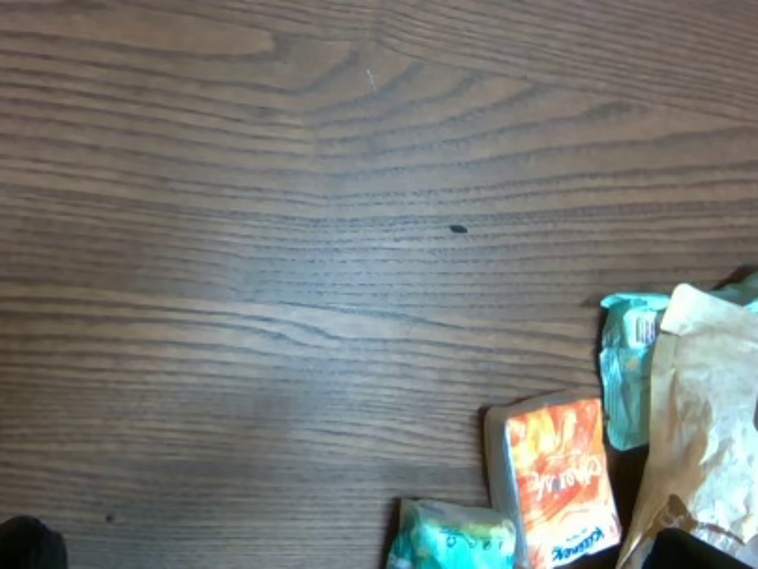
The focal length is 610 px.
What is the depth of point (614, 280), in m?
0.315
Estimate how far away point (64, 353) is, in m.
0.254
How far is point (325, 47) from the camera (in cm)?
27.8
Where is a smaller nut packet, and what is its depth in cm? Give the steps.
Pixel: (545, 449)
Endpoints: (538, 399), (563, 565)
Span in pixels = sqrt((563 - 538)**2 + (565 - 399)**2) = 168 px
True span ~ 7.6 cm
Depth = focal length * true span / span in pixels = 610 * 7.6 / 168 = 27.6 cm
